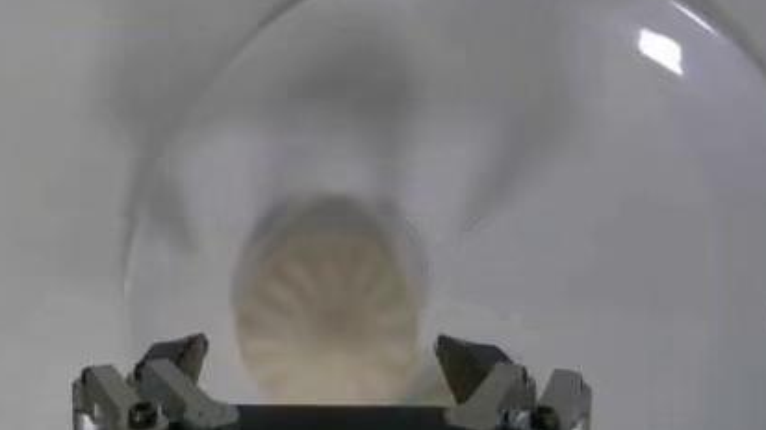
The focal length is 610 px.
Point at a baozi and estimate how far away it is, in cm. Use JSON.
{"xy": [331, 291], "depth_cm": 27.9}
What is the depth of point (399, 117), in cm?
27.5
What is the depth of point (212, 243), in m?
0.272
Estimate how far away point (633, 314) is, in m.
0.291
